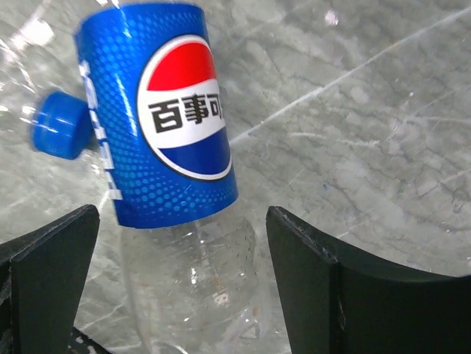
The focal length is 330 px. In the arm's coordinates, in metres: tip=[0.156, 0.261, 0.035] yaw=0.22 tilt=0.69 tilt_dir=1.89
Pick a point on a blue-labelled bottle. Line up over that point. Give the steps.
Blue-labelled bottle: pixel (196, 289)
Going straight down, the gripper lands at: (188, 196)
Offset right in the picture: about 0.005 m
Offset up in the picture: about -0.053 m
Picture right, in the arm's axes = (cos(yaw), sin(yaw)) = (cos(0.22), sin(0.22)) = (0.976, 0.218)
Picture up, in the arm's axes = (-sin(yaw), cos(yaw)) = (-0.218, 0.976)
Move = offset right * picture right + offset up * picture up = 0.005 * (0.976, 0.218) + (-0.053) * (-0.218, 0.976) = (0.016, -0.051) m
New position = tip + move = (0.156, 0.261) + (0.016, -0.051) = (0.172, 0.210) m
Length of the move = sqrt(0.016^2 + (-0.051)^2) = 0.053 m
Lined up before the move (within 0.02 m)? 0.053 >= 0.02, so no
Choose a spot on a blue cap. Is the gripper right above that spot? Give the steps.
Blue cap: pixel (63, 128)
Going straight down, the gripper lands at: (188, 196)
Offset right in the picture: about -0.052 m
Offset up in the picture: about 0.037 m
Picture right, in the arm's axes = (cos(yaw), sin(yaw)) = (cos(0.22), sin(0.22)) = (0.976, 0.218)
Picture up, in the arm's axes = (-sin(yaw), cos(yaw)) = (-0.218, 0.976)
Move = offset right * picture right + offset up * picture up = -0.052 * (0.976, 0.218) + 0.037 * (-0.218, 0.976) = (-0.059, 0.025) m
New position = tip + move = (0.156, 0.261) + (-0.059, 0.025) = (0.097, 0.286) m
Length of the move = sqrt((-0.059)^2 + 0.025^2) = 0.064 m
Lined up (within 0.02 m)? 0.064 >= 0.02, so no
